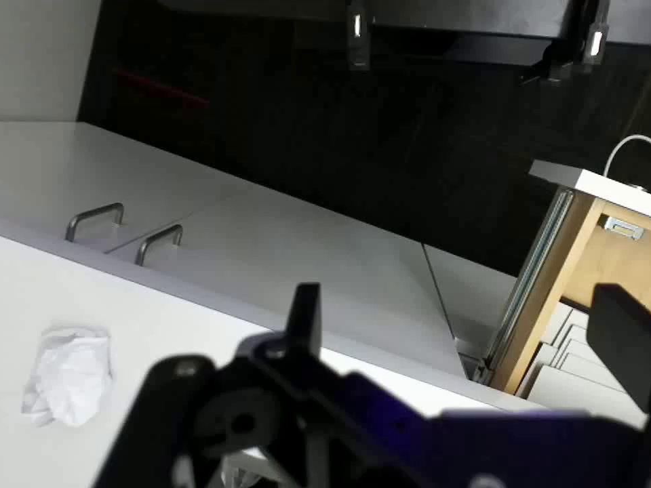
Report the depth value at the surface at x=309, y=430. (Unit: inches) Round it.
4

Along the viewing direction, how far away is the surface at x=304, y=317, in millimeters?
134

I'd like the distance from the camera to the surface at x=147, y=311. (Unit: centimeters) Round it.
47

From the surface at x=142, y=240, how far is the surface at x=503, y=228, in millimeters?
910

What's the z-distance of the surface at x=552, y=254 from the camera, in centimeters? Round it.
52

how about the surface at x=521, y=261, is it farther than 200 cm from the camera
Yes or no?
No

